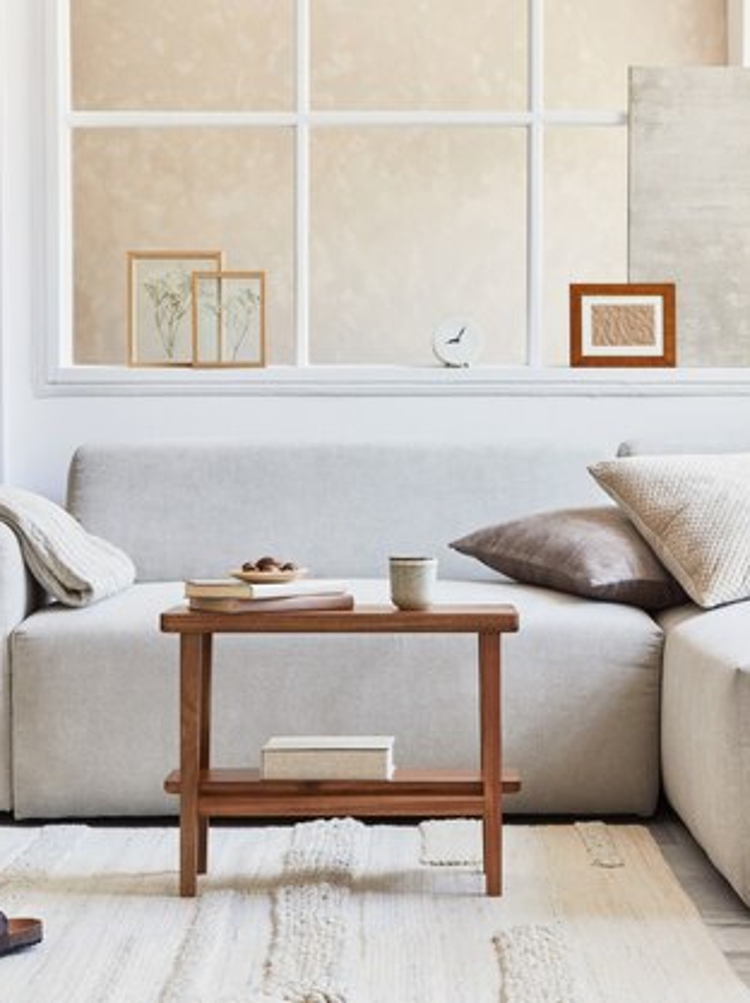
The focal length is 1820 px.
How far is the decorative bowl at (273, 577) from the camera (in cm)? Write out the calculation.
Opposite edges: (232, 576), (307, 573)
Real span ≈ 11.9 cm
Apparent span = √((307 - 232)² + (576 - 573)²) = 75 px
Distance = focal length × real span / apparent span = 1820 × 11.9 / 75 = 288.8 cm
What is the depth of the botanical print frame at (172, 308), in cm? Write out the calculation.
Opposite edges: (174, 250), (174, 366)
Real span ≈ 28.5 cm
Apparent span = 366 - 250 = 116 px
Distance = focal length × real span / apparent span = 1820 × 28.5 / 116 = 447.2 cm
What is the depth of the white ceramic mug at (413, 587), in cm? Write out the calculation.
Opposite edges: (412, 557), (412, 611)
Real span ≈ 8.5 cm
Apparent span = 611 - 557 = 54 px
Distance = focal length × real span / apparent span = 1820 × 8.5 / 54 = 286.5 cm
